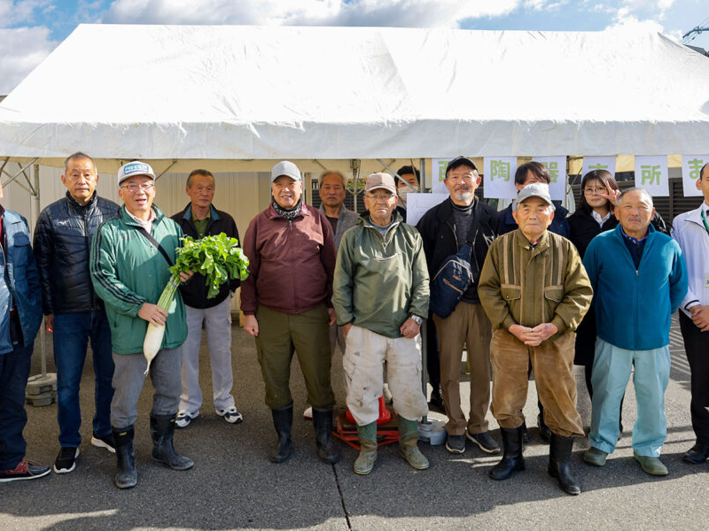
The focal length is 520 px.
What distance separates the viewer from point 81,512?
2998 millimetres

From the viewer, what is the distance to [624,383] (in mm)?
3457

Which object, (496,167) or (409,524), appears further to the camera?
(496,167)

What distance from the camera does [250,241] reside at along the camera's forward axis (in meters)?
3.63

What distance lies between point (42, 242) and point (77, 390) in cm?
102

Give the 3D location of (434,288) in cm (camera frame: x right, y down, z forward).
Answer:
(56, 16, 365)

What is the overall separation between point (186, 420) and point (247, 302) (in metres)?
1.36

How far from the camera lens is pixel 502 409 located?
3.32 metres

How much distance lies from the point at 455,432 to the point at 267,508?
1439mm

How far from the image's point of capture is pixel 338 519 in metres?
2.93

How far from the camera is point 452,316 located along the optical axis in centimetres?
368

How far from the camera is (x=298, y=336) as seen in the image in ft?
11.7

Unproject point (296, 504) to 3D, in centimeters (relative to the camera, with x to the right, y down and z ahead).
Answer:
(-34, 140, 308)

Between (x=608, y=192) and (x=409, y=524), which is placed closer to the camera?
(x=409, y=524)

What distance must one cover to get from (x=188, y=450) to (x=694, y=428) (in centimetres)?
353

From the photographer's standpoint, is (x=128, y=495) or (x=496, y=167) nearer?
(x=128, y=495)

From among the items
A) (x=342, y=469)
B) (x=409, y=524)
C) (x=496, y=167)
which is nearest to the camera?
(x=409, y=524)

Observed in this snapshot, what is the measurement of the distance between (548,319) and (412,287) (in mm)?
868

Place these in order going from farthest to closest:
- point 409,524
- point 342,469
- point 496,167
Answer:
point 496,167
point 342,469
point 409,524

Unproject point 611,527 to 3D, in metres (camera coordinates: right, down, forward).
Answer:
(1.38, 1.41, 2.81)

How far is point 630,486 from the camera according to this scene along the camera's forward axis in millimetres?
3248

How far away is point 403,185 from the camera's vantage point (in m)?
5.84

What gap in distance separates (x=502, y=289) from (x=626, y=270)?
0.80 metres
